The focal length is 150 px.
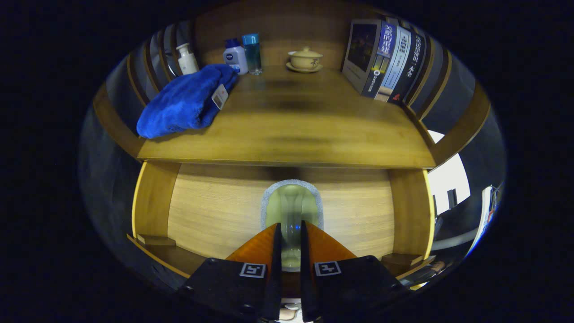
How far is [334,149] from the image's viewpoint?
17.8 centimetres

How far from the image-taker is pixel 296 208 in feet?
0.49

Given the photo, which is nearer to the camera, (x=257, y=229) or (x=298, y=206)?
(x=298, y=206)

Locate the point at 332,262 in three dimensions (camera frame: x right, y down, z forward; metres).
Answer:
(0.023, 0.061, 0.063)

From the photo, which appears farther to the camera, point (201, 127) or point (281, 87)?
point (281, 87)

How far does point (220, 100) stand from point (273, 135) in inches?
5.16

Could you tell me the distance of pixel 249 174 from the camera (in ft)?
0.97

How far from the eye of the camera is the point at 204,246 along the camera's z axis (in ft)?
0.72

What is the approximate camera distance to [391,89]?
0.21 meters

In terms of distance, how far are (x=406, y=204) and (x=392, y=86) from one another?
0.900 ft

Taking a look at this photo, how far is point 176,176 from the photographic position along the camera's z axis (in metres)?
0.28

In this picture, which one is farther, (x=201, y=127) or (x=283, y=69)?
(x=283, y=69)

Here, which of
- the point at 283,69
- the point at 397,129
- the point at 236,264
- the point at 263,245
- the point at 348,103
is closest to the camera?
the point at 236,264

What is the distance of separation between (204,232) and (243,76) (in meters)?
0.43

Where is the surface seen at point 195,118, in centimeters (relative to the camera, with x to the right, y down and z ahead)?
(-12.8, -7.6, 15.7)

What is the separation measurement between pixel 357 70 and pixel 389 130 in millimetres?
182

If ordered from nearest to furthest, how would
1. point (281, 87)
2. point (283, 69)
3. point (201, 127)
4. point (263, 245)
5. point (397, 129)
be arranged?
point (263, 245), point (201, 127), point (397, 129), point (281, 87), point (283, 69)

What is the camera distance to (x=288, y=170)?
29.7 centimetres

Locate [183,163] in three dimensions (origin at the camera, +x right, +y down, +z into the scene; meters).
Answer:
(-0.277, -0.010, 0.305)

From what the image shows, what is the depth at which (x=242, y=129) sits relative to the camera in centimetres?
19.7

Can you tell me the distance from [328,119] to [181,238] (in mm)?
401

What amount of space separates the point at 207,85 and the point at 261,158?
17.2 cm

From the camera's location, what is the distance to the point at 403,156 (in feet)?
0.57
